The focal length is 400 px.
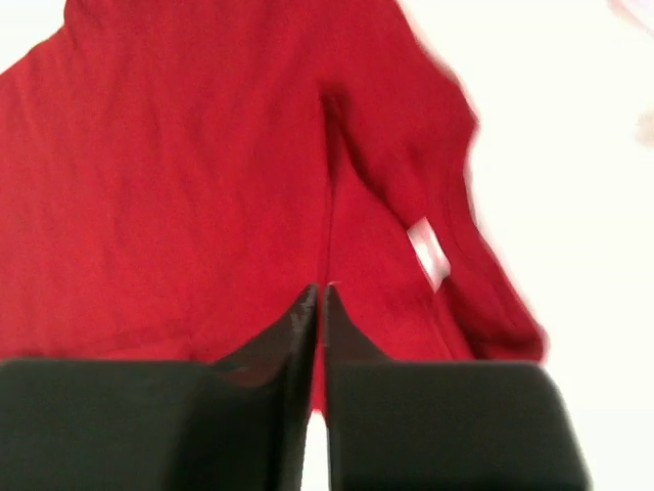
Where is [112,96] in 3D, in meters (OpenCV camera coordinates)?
(-0.177, -0.116, 0.315)

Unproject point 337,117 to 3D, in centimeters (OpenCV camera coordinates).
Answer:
(0.1, -8.1, 25.8)

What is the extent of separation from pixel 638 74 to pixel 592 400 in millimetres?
195

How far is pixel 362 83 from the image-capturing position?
0.808ft

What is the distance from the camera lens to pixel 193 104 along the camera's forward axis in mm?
293

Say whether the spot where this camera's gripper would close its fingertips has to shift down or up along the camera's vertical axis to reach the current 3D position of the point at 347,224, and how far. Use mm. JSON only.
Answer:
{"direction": "up", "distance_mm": 31}

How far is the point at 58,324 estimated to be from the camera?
1.393 ft

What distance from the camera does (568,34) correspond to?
207mm

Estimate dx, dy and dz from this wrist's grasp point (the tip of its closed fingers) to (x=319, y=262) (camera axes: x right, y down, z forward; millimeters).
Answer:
(-6, -5, 143)

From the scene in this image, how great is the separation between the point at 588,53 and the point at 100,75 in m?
0.336

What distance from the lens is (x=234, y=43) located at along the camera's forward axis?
0.269 metres

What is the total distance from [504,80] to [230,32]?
17.9 centimetres

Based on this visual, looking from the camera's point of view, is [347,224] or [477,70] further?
[347,224]

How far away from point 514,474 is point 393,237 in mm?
241

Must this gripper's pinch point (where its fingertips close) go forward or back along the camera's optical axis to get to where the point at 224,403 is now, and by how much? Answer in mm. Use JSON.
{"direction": "back", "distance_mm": 113}

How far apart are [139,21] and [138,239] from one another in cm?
17.2

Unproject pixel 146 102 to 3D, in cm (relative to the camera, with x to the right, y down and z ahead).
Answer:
(-14.6, -10.7, 30.6)

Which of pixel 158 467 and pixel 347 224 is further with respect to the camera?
pixel 347 224

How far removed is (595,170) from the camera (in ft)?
0.720

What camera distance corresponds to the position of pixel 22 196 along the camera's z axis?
0.386m

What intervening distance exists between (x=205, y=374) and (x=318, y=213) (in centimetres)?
24.8

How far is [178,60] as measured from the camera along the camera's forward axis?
0.942ft

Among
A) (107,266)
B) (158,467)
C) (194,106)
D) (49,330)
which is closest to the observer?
(158,467)

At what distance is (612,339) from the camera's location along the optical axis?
0.790ft

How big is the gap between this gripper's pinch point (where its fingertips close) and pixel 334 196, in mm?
133

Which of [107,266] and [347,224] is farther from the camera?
[107,266]

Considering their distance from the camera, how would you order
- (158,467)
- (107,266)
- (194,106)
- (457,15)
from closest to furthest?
(158,467)
(457,15)
(194,106)
(107,266)
